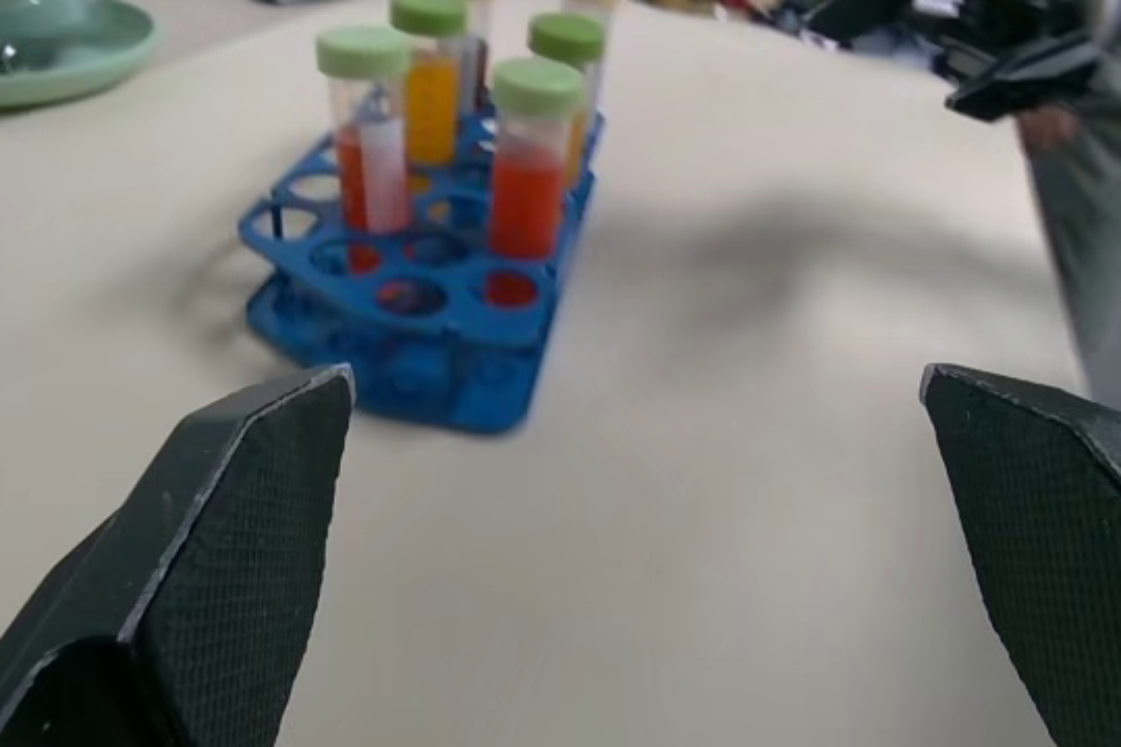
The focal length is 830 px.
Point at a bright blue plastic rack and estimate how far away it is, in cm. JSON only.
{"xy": [439, 355], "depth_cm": 32.0}
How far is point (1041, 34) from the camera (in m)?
0.368
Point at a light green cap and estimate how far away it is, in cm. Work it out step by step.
Position in the image: (530, 86)
Edge pixels: (493, 88), (584, 88)
Size in the image = 584 - 493 = 91 px
Actual size ~ 3.4 cm
Depth = focal length * actual size / size in the image = 830 * 3.4 / 91 = 31.0 cm
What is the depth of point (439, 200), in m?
0.371
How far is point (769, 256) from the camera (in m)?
0.459
